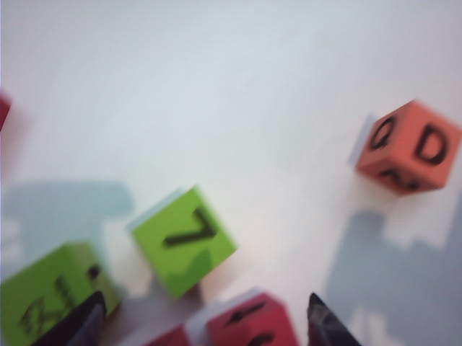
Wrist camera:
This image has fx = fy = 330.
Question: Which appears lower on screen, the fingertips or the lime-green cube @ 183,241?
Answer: the fingertips

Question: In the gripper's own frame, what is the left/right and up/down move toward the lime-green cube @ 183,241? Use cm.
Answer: 2.5cm to the left / 5.9cm down

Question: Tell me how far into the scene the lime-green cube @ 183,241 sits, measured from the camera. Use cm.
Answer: 20.7cm

